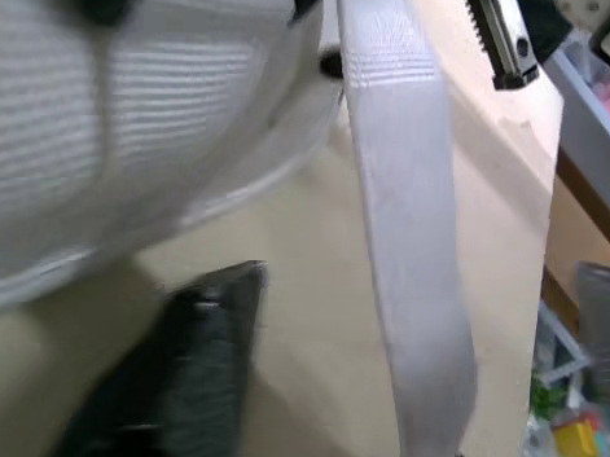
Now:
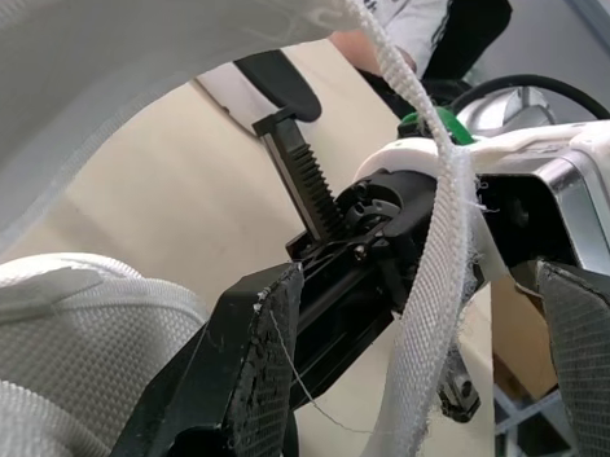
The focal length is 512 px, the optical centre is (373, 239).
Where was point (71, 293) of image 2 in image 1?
out of view
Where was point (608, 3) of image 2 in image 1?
out of view
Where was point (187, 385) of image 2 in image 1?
on the gripper
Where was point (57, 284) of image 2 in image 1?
out of view
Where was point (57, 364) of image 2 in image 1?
out of view
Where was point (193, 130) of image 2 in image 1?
out of view
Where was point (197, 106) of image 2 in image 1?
out of view
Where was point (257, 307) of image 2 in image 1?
on the gripper
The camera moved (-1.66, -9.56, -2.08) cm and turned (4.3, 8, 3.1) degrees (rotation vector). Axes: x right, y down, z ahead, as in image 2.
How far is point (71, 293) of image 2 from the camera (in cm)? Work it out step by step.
Match in image 1: out of view, so can't triangulate
Depth by eye ≈ 8.8 cm
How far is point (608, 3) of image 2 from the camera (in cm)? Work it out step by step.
Match in image 1: out of view, so can't triangulate
Depth by eye ≈ 116.5 cm
